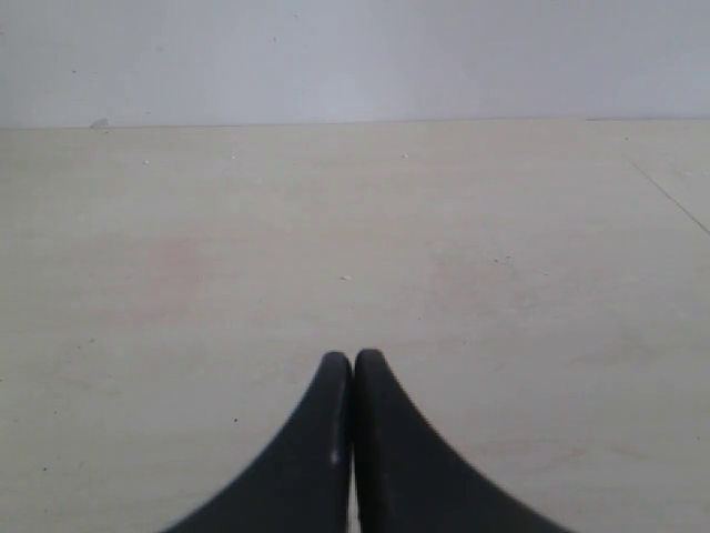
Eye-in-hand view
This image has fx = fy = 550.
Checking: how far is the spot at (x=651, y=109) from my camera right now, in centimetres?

It's 68.8 cm away.

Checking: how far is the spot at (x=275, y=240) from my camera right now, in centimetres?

It's 47.6 cm away.

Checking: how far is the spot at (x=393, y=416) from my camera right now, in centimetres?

It's 8.7 cm away.

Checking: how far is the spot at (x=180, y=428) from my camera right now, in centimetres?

It's 32.2 cm away.

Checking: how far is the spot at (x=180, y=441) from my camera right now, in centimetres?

It's 31.5 cm away.

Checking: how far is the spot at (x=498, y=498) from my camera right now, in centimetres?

It's 6.6 cm away.

